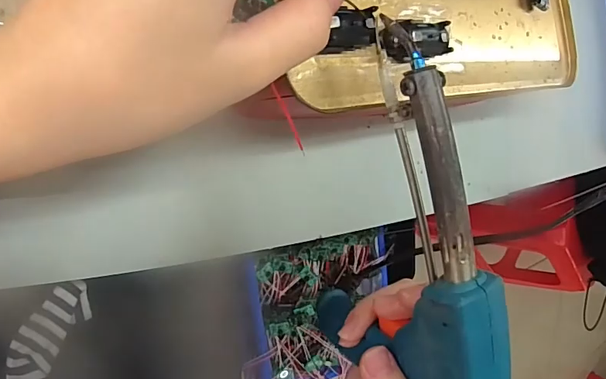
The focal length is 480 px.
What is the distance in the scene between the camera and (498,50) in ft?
0.798

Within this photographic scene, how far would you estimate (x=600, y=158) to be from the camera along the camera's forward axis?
43.9 centimetres

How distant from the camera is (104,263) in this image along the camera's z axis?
0.198 m

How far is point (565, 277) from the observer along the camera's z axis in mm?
1098

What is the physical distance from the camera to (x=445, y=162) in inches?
6.56

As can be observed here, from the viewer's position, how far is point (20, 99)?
10.2cm

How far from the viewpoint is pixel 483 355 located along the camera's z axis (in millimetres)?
169

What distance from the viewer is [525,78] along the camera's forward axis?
25.9 cm

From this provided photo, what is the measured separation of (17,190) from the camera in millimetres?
183
